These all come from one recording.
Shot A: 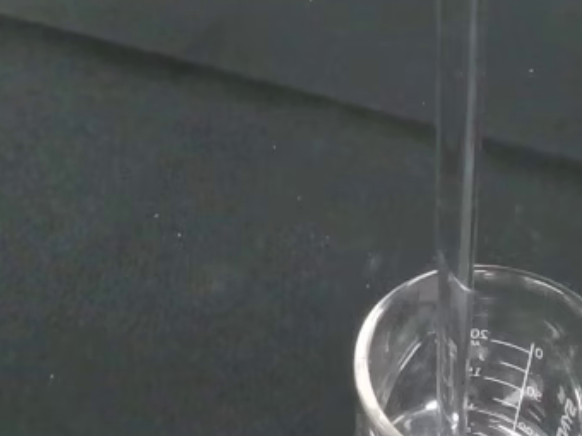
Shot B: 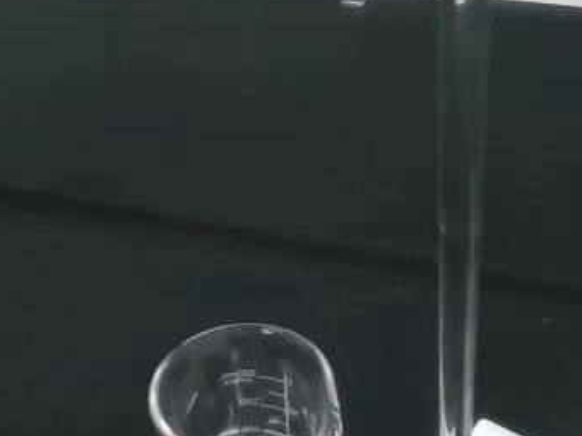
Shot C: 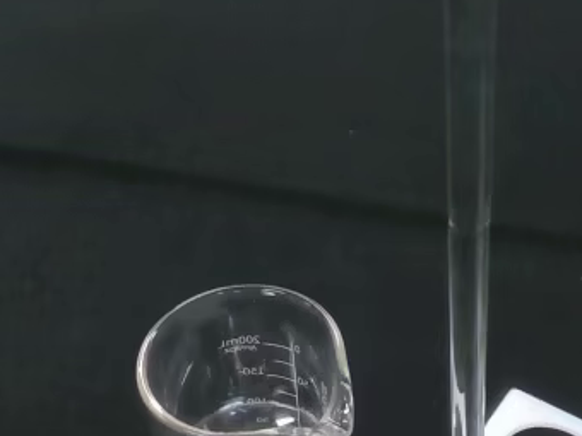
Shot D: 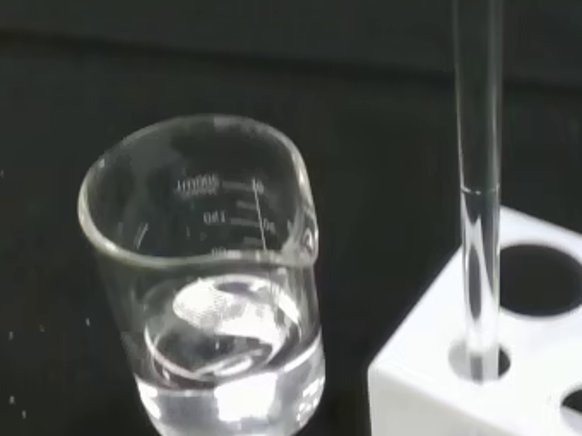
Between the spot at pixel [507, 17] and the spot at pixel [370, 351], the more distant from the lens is the spot at pixel [507, 17].
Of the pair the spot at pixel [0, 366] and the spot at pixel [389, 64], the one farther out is the spot at pixel [389, 64].
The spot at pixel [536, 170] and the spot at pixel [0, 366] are 0.231 metres apart.
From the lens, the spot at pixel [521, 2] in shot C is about 0.700 metres away.
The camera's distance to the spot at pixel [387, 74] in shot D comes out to 0.506 metres.
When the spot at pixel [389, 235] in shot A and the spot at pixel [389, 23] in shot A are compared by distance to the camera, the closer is the spot at pixel [389, 235] in shot A.
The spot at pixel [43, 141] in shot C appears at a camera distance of 0.608 metres.
